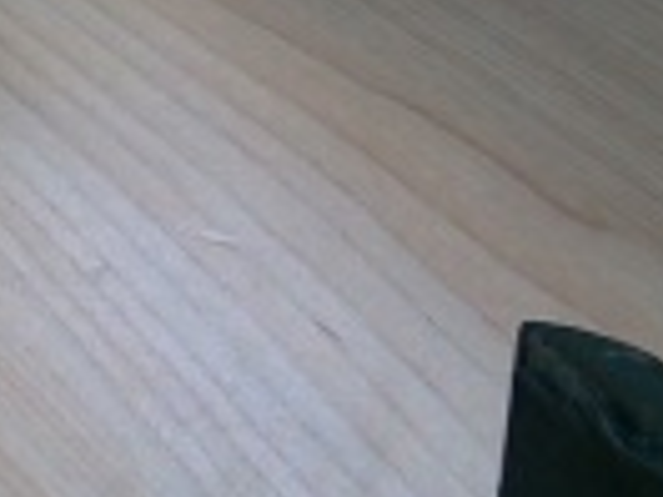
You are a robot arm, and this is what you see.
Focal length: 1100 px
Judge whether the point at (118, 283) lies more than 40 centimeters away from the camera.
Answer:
No
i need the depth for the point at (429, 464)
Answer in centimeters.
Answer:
17.3 centimeters
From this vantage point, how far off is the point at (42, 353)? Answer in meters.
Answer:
0.181 meters
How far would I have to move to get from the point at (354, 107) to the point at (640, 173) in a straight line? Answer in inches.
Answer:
2.0 inches
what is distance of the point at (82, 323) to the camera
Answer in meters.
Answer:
0.184 meters
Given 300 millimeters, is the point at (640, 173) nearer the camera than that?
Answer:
Yes
